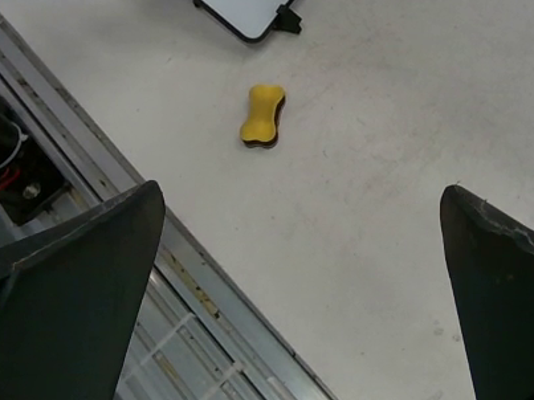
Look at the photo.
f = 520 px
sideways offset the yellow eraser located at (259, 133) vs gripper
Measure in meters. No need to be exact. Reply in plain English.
Should be 0.06 m to the left.
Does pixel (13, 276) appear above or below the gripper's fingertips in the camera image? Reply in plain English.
In the camera image, pixel (13, 276) is below the gripper's fingertips.
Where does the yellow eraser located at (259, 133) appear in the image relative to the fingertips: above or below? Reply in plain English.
In the image, the yellow eraser located at (259, 133) is above the fingertips.
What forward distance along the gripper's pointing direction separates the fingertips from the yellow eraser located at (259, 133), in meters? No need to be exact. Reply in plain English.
0.27 m more.
